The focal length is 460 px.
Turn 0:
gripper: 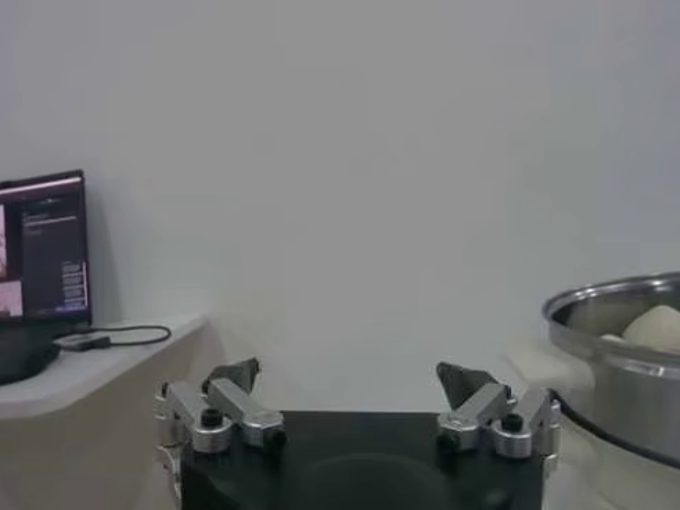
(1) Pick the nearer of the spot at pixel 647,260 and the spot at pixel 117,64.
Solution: The spot at pixel 647,260
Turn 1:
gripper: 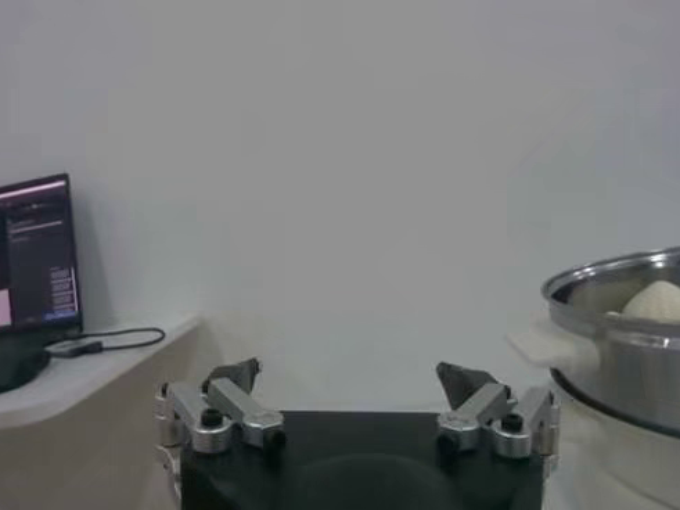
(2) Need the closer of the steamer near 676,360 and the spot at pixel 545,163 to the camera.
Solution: The steamer near 676,360
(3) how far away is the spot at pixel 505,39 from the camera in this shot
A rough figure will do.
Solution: 25 inches
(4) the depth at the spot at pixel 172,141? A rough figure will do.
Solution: 28 inches
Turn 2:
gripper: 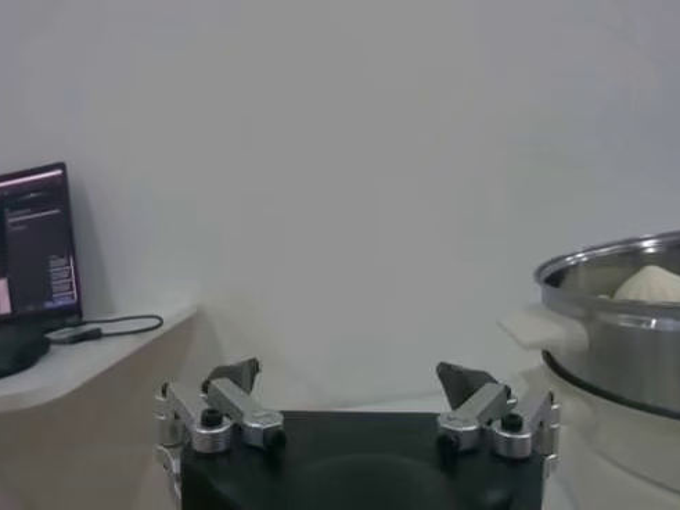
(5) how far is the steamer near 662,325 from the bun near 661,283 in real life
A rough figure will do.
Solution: 7 inches
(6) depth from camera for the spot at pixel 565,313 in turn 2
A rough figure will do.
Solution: 14 inches
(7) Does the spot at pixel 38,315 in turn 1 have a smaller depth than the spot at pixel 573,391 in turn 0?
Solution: No
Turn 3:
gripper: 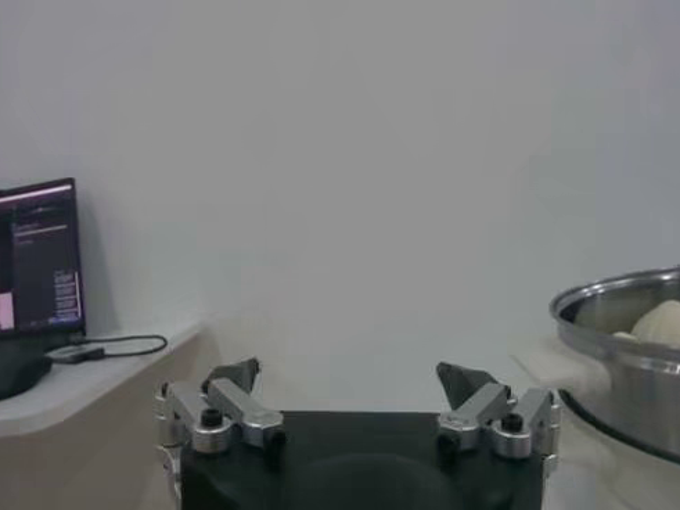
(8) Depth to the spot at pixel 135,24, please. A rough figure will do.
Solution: 28 inches
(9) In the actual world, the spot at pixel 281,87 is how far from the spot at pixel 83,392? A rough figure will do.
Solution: 19 inches
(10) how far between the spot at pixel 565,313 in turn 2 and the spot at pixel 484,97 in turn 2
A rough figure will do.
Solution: 16 inches
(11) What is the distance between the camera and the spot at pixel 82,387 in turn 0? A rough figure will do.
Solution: 18 inches
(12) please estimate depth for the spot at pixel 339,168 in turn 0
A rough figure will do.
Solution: 27 inches
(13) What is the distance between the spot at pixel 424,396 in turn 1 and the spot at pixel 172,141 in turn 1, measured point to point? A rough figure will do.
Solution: 22 inches
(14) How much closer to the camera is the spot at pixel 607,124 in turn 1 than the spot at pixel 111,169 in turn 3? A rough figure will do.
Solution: 4 inches
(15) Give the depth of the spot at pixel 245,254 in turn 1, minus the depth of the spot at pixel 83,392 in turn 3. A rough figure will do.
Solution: 11 inches
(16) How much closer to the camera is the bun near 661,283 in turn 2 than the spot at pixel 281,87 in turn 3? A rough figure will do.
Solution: 10 inches
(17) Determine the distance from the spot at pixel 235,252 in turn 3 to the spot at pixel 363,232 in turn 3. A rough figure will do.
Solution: 8 inches
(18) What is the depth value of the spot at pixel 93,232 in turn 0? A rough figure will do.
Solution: 30 inches
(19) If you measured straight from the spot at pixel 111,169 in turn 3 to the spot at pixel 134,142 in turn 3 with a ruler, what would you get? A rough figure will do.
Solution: 2 inches
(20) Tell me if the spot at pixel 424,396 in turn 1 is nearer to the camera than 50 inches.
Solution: Yes
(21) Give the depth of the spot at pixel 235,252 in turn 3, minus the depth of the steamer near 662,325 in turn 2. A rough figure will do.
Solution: 17 inches
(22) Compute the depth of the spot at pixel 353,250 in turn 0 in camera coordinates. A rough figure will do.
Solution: 28 inches
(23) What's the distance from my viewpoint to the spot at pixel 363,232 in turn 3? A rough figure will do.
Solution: 27 inches
